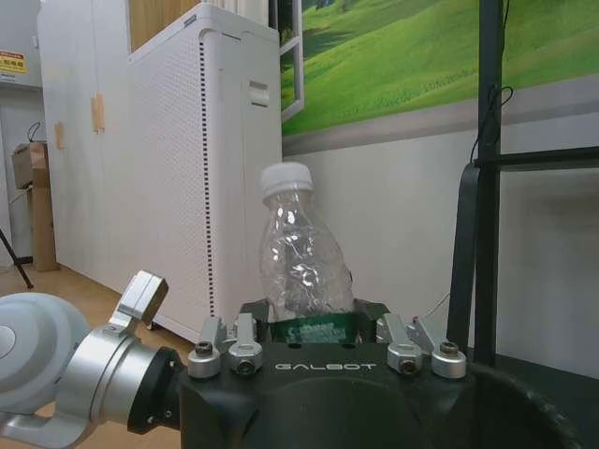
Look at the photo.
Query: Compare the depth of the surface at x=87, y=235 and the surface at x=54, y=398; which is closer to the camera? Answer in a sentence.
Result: For the surface at x=87, y=235 versus the surface at x=54, y=398, closer to the camera is the surface at x=54, y=398.
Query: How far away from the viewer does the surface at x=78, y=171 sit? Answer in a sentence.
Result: From the look of it, the surface at x=78, y=171 is 79.5 inches from the camera.
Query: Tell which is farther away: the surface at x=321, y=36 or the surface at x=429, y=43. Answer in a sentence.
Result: Comparing how far the surface at x=321, y=36 and the surface at x=429, y=43 are from the camera, the farther is the surface at x=321, y=36.
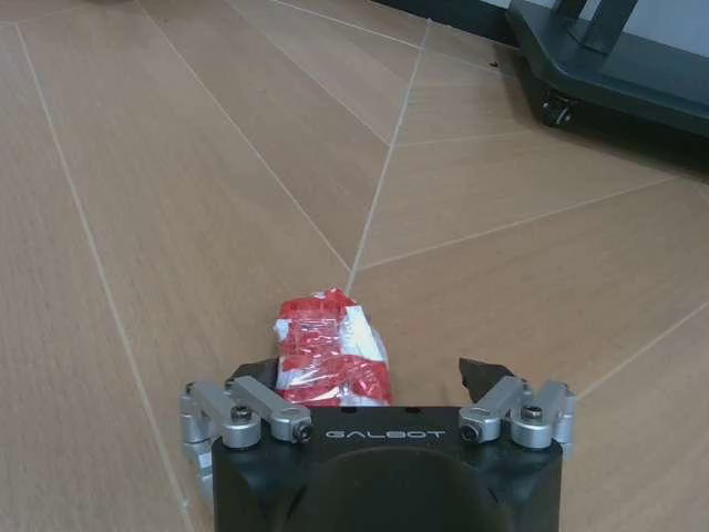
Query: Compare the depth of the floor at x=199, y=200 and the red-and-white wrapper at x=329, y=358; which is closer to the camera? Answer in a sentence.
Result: For the floor at x=199, y=200 versus the red-and-white wrapper at x=329, y=358, closer to the camera is the red-and-white wrapper.
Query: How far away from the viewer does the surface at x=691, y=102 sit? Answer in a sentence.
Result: From the look of it, the surface at x=691, y=102 is 20.5 inches from the camera.
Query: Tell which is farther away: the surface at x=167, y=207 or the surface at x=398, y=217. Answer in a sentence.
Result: Comparing how far the surface at x=167, y=207 and the surface at x=398, y=217 are from the camera, the farther is the surface at x=398, y=217.
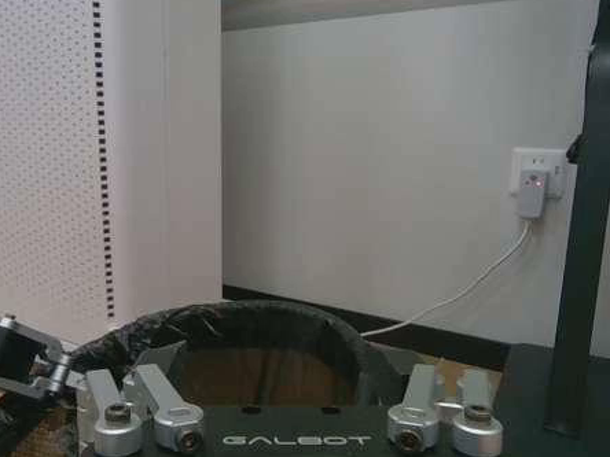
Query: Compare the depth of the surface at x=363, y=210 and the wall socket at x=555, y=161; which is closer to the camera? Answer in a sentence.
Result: For the surface at x=363, y=210 versus the wall socket at x=555, y=161, closer to the camera is the wall socket at x=555, y=161.
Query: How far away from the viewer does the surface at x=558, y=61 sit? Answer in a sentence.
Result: From the look of it, the surface at x=558, y=61 is 37.3 inches from the camera.
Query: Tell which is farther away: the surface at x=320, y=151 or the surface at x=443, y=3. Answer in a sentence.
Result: Comparing how far the surface at x=320, y=151 and the surface at x=443, y=3 are from the camera, the farther is the surface at x=320, y=151.
